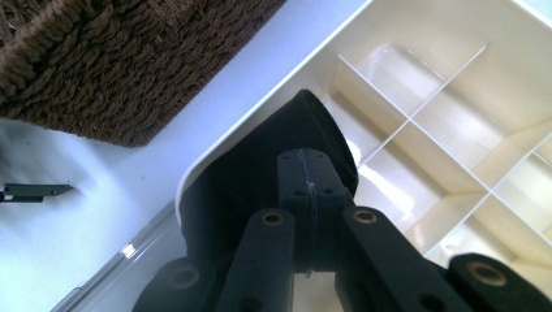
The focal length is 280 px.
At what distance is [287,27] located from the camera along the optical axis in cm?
23.0

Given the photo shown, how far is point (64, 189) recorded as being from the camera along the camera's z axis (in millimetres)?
232

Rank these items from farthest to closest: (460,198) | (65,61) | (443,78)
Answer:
(443,78), (460,198), (65,61)

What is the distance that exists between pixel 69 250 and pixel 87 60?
0.173 meters

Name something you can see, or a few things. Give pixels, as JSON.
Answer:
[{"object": "black cloth", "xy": [261, 170]}]

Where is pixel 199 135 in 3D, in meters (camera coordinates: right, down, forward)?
(-0.062, -0.016, 0.230)

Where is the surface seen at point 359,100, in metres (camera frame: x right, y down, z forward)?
(0.059, -0.038, 0.197)

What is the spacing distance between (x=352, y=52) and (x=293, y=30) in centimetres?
6.8

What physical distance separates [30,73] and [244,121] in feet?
0.321

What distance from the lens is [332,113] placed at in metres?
0.216

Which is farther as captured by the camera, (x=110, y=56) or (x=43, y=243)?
(x=43, y=243)

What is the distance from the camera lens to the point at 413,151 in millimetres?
189

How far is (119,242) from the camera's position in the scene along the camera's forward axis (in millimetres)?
228

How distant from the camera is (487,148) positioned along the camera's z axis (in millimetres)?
195

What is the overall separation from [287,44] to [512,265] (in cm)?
22.1

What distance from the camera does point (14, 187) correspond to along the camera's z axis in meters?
0.209

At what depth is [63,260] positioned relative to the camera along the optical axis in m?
0.233

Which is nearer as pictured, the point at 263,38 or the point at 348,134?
the point at 348,134
